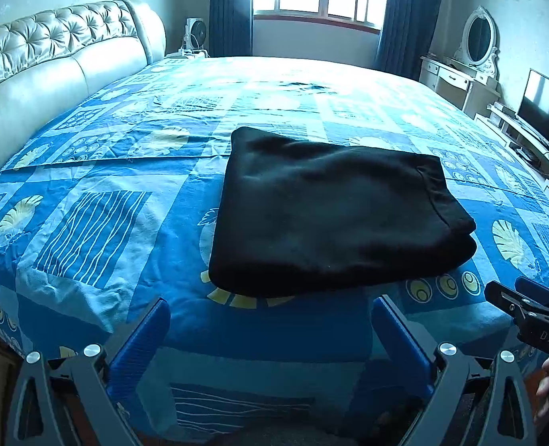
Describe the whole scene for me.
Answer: A folded black garment, which looks like pants, lies on a large bed with a blue patterned sheet. Behind it are a tufted pale headboard on the left, a window with dark blue curtains, and a white dressing table with an oval mirror on the right. Two grippers with blue pads reach in from the bottom, and part of another dark device and some fingertips show at the right edge.
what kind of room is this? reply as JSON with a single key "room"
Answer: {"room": "bedroom"}
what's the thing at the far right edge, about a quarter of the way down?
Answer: A flat screen, like a TV or monitor
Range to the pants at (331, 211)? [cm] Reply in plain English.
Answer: The camera is separated from the pants at (331, 211) by 23.9 centimeters.
